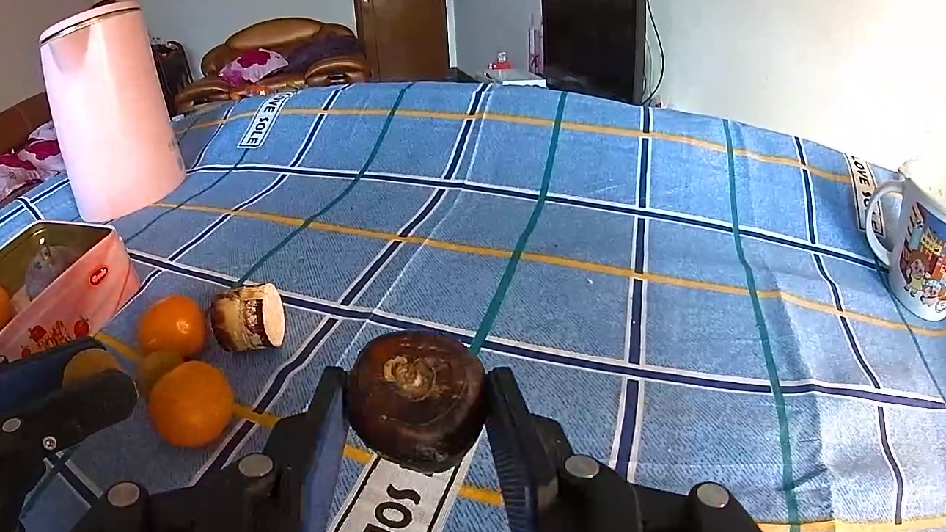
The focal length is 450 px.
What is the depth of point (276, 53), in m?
3.227
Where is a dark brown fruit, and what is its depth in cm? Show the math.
Pixel: (414, 401)
Opposite edges: (353, 366), (480, 429)
Size in pixels = sqrt((480 - 353)**2 + (429 - 366)**2) = 142 px
True size ~ 3.6 cm
Depth = focal length * true size / size in pixels = 450 * 3.6 / 142 = 11.4 cm
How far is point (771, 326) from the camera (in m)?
0.193
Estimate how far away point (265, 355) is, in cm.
21.8
